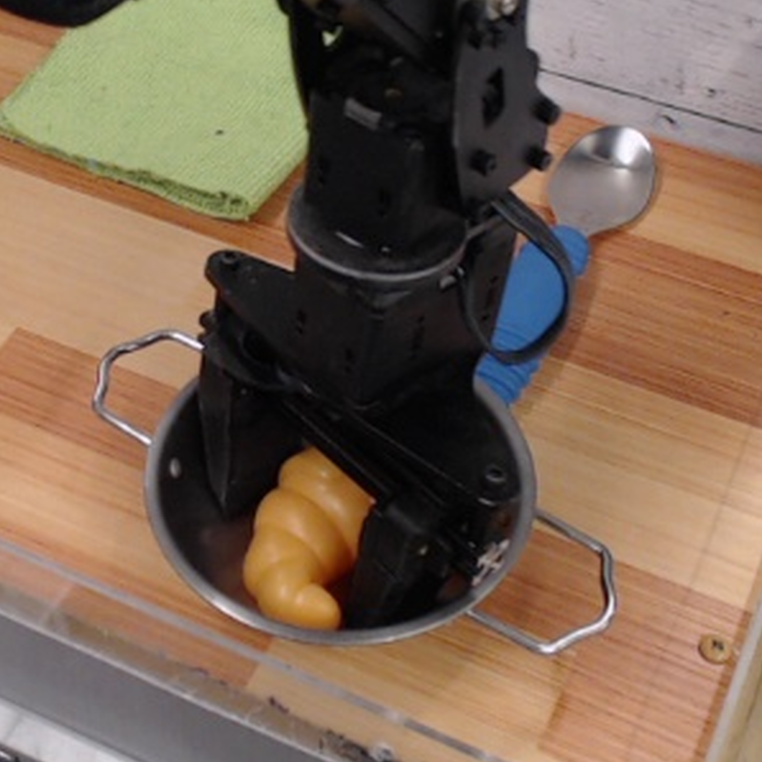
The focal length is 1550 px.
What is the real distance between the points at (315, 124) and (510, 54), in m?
0.04
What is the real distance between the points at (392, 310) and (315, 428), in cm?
5.5
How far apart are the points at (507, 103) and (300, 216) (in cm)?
5.3
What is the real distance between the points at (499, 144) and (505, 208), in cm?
3.2
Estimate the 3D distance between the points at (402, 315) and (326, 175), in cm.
3.8
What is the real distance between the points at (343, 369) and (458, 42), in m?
0.09
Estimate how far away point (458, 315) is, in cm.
36.0
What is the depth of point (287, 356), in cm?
36.9
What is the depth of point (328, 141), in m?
0.32
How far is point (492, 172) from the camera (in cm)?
32.4
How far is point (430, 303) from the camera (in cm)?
34.9
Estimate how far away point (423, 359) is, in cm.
36.0
